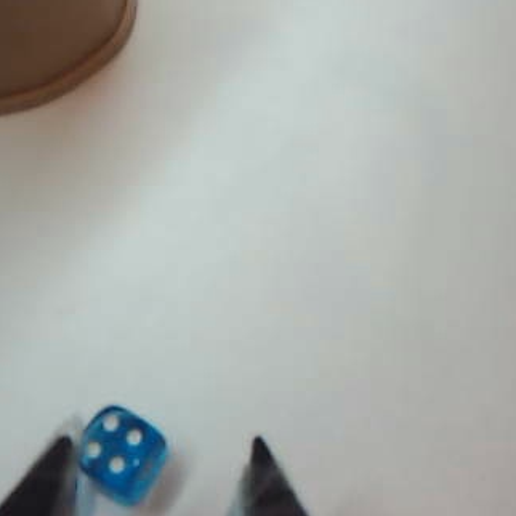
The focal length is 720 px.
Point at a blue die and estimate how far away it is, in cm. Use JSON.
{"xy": [122, 446], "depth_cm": 11.8}
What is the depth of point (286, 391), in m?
0.13
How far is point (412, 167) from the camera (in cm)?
15.9
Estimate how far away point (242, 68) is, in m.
0.18
